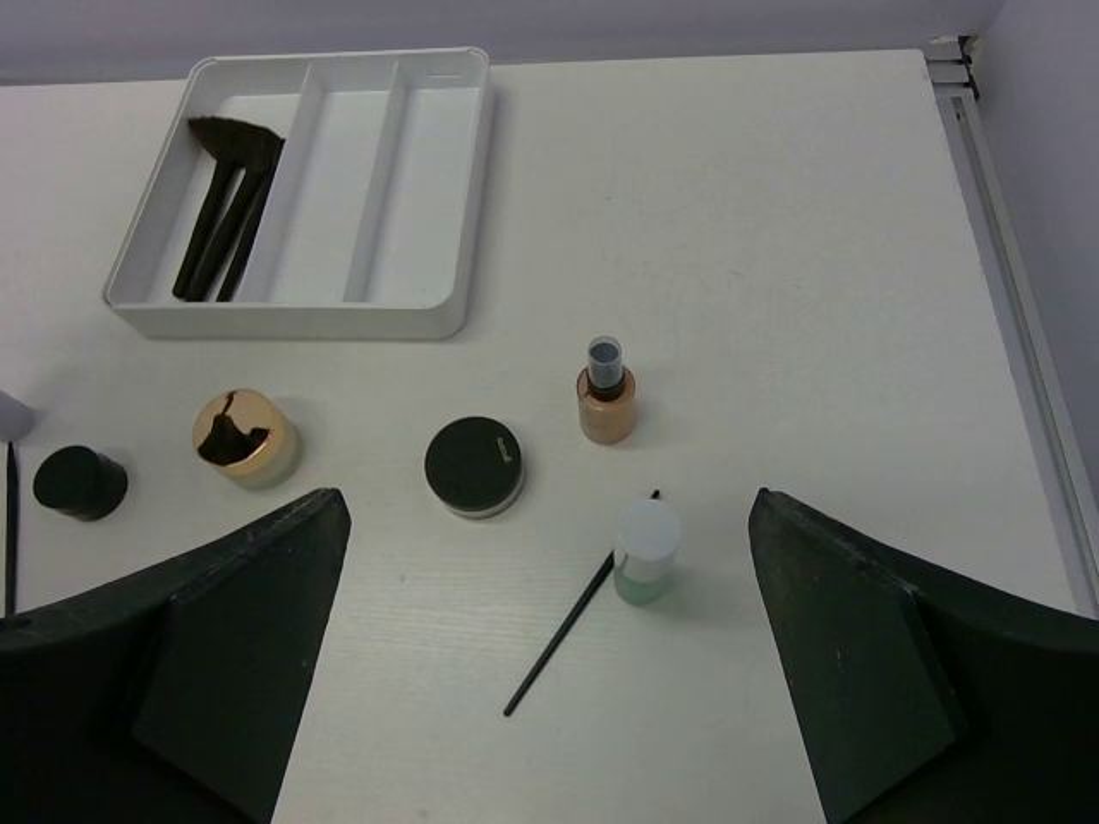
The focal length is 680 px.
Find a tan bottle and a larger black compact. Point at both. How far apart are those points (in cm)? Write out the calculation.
Tan bottle: pixel (605, 385), depth ≈ 39.3 cm
Larger black compact: pixel (474, 459), depth ≈ 43.3 cm
Difference across the image ≈ 9.2 cm
Depth difference = 43.3 - 39.3 = 4.0 cm
Straight-line distance = sqrt(difference across the image^2 + depth difference^2) = sqrt(9.2^2 + 4.0^2) = 10.0 cm
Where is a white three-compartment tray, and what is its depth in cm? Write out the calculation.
Pixel: (368, 230)
Edges: (143, 194), (479, 194)
Apparent size = 479 - 143 = 336 px
Physical size ≈ 27.5 cm
Distance = focal length * physical size / apparent size = 680 * 27.5 / 336 = 55.7 cm
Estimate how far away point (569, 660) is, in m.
0.398
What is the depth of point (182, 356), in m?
0.514
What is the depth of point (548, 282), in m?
0.515
